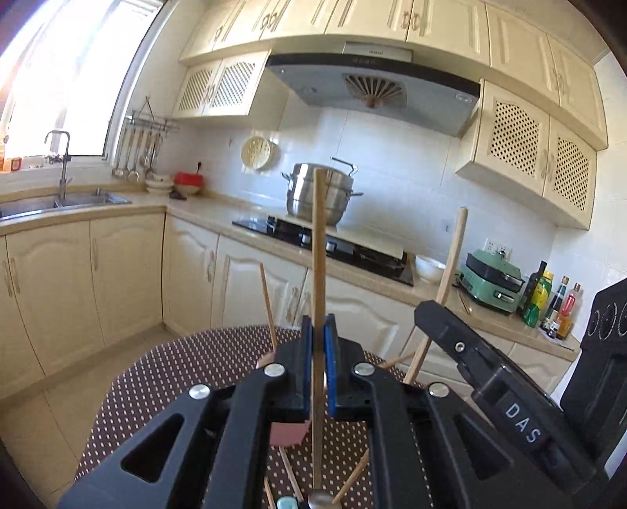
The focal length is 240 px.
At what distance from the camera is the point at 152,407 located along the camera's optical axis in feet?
0.738

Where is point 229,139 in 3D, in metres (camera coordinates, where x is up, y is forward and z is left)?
(0.874, 1.490, 0.620)

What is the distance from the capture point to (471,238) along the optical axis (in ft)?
3.589

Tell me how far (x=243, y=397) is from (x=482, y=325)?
0.824 meters

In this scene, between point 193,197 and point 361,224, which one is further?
point 193,197

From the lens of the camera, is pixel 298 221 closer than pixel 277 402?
No

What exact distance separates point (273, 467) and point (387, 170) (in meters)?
1.299

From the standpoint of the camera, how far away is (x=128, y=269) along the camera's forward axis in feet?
2.978

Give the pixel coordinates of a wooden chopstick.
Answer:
[319, 243]

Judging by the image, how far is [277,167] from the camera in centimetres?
141.0

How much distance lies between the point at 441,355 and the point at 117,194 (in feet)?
5.801

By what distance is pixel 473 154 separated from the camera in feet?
2.483

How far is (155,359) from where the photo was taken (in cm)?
30.7

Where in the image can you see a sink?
[59,202]

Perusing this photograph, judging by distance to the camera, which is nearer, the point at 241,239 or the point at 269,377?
the point at 269,377

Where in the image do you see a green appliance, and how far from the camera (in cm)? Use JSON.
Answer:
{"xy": [494, 282], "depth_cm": 72.0}

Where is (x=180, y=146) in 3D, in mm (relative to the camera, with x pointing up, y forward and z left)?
(873, 1464, 1022)

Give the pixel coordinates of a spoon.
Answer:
(319, 501)

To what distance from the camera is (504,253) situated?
1025 mm

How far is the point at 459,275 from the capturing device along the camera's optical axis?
3.256 ft

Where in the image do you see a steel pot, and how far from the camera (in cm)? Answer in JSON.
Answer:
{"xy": [301, 193], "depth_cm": 99.1}

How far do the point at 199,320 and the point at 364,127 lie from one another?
1.357m
